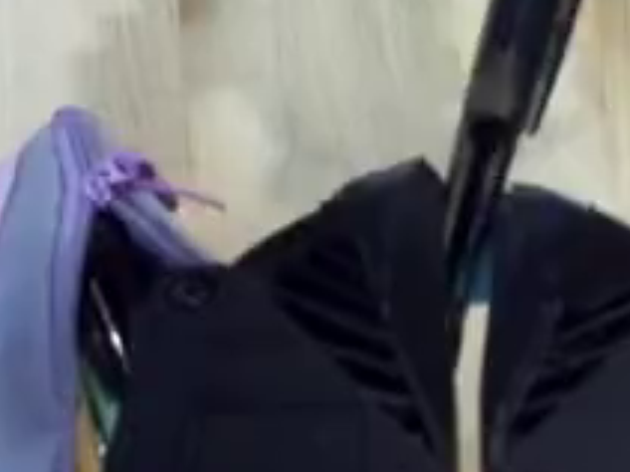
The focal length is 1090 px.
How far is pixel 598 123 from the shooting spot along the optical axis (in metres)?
0.58

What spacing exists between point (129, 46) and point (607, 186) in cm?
25.3

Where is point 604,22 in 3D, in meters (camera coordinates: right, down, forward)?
(0.170, -0.125, 0.619)

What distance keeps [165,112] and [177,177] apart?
3.5 cm

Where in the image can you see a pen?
(518, 22)

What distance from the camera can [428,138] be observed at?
0.55m

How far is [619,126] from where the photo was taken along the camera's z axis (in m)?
0.59

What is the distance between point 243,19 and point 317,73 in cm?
4.6

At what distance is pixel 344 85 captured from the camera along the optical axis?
1.790 feet

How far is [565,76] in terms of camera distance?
592 millimetres

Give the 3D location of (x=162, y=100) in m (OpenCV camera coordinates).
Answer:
(-0.069, -0.063, 0.513)

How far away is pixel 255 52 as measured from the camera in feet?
1.77

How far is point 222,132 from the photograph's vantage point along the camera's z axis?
51.3cm

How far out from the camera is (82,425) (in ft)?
1.21
